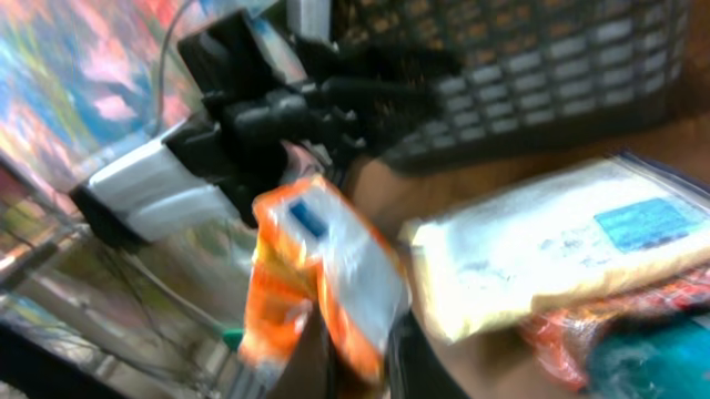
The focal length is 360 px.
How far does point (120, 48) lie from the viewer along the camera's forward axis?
970mm

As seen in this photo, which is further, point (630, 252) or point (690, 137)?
point (690, 137)

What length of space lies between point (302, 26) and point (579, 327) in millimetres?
277

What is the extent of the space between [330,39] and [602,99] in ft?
0.868

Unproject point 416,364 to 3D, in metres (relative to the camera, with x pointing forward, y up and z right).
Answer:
(0.063, -0.029, 0.011)

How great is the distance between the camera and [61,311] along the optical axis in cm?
119.5

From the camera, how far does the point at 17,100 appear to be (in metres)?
1.117

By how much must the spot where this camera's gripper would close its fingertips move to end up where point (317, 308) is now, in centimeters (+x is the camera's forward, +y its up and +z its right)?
(-0.9, 0.8, -0.8)

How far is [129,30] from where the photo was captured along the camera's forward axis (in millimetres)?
938

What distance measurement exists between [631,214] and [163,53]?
1.076m

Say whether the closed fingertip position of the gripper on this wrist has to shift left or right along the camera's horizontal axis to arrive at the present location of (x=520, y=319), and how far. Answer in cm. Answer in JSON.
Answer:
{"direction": "right", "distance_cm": 11.7}

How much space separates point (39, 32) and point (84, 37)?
13.5 centimetres

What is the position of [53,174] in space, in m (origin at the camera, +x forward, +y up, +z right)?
(1.276, 0.084, -1.067)

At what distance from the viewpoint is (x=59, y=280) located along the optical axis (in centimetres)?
122.2

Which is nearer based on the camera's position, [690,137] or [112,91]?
[690,137]

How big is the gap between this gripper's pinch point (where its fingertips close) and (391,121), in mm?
178

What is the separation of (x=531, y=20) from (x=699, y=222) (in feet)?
0.651

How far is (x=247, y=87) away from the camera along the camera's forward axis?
31.0 cm

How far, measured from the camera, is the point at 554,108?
35.6cm

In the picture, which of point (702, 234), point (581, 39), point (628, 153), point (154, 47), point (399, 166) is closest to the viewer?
point (702, 234)

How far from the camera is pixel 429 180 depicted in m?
0.487

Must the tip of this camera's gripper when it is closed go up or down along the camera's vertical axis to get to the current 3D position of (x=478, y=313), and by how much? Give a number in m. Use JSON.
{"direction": "down", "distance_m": 0.046}

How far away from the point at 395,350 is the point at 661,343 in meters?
0.219

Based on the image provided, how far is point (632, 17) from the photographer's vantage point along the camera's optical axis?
0.287 meters

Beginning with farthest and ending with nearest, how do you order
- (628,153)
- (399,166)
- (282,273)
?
(399,166)
(628,153)
(282,273)

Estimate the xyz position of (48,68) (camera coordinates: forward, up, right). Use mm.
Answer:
(1039, 379, -885)
